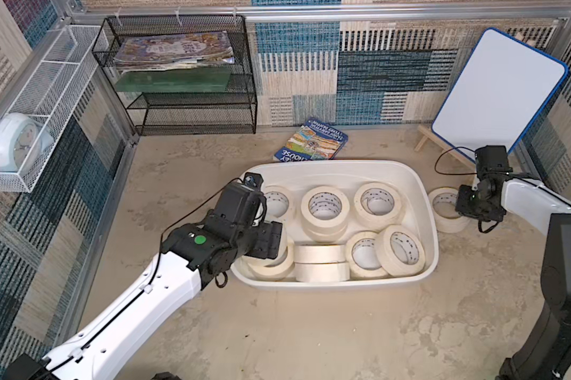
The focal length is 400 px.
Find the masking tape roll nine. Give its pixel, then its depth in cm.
(362, 261), 94.3 cm
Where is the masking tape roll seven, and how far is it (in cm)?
(317, 253), 88.2 cm
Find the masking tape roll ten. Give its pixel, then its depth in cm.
(399, 252), 95.9 cm
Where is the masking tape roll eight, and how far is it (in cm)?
(304, 271), 85.2 cm
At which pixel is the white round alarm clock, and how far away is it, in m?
(14, 145), 0.629 m
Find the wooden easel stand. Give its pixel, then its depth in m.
(426, 133), 1.123 m
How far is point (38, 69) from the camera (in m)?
0.810
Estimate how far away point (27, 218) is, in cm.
81.3
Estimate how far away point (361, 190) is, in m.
1.003
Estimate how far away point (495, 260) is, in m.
0.960
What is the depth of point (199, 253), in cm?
53.7
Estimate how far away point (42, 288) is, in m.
0.855
